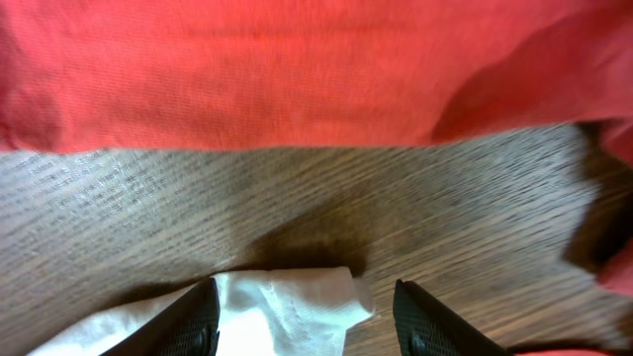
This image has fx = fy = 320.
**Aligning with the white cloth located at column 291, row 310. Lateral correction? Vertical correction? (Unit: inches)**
left by 0.3 and down by 0.5

